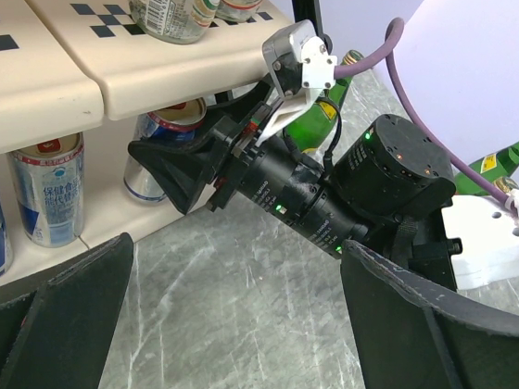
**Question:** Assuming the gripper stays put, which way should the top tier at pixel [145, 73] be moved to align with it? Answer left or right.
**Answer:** right

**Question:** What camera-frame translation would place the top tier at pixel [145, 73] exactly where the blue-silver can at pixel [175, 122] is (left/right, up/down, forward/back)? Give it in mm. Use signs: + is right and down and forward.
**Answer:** 6, 17, 66

